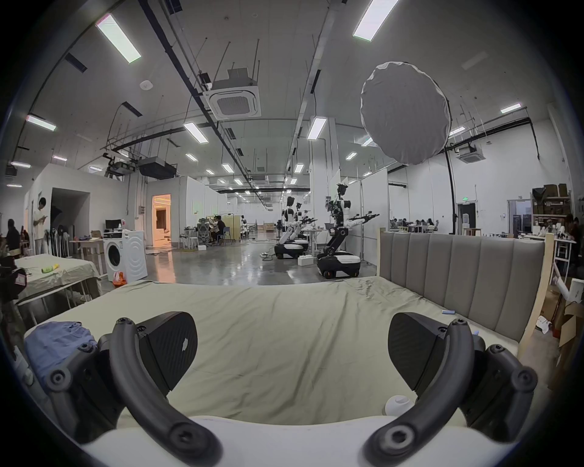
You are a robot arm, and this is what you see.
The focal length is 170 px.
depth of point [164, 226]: 656cm.
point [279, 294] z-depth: 100cm.
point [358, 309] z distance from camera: 74cm.
